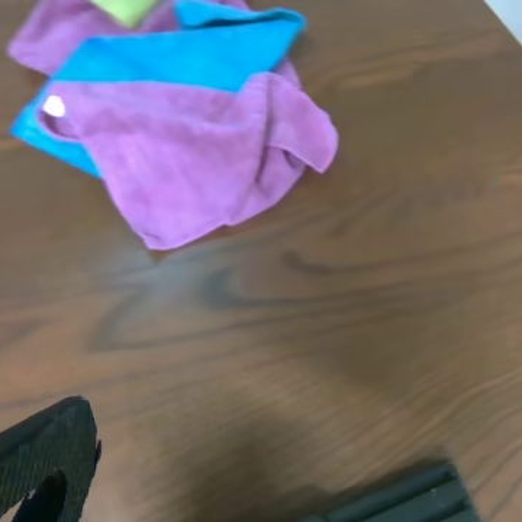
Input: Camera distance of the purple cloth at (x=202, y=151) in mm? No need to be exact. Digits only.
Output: 427
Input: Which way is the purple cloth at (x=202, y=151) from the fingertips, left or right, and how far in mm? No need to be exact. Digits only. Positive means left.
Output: +106
